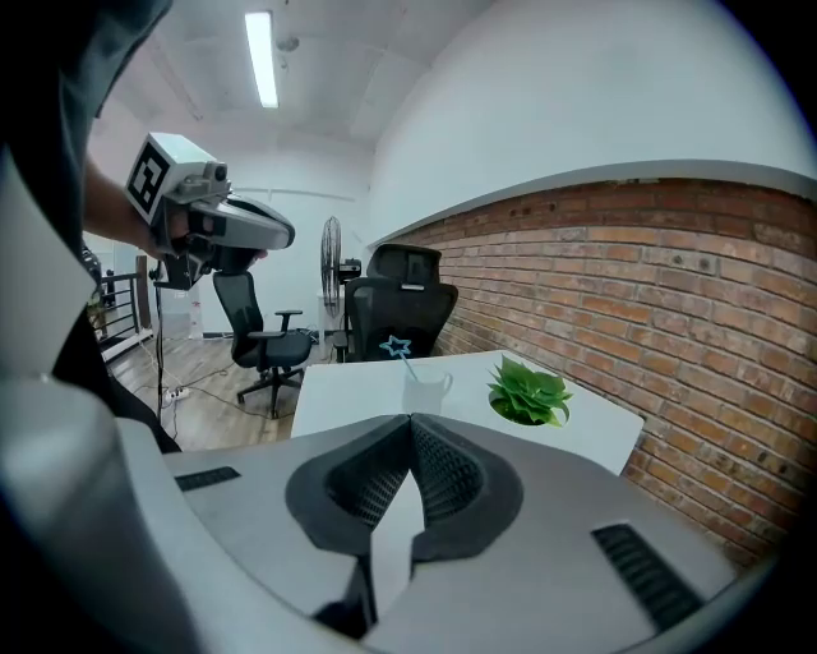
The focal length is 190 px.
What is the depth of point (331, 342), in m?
2.529
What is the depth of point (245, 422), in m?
1.039
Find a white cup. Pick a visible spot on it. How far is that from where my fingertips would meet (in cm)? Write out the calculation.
Where the fingertips would meet: at (398, 416), depth: about 10.7 cm
White cup: at (424, 394), depth: about 36.7 cm
Forward = object depth - fingertip depth = 36.7 - 10.7 = 26.0 cm
Right of the fingertips: about 3.5 cm
Down from the fingertips: about 8.3 cm
Distance = sqrt(forward^2 + right^2 + down^2) = sqrt(26.0^2 + 3.5^2 + 8.3^2) = 27.5 cm
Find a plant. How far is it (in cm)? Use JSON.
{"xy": [526, 396], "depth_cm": 25.1}
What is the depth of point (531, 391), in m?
0.260
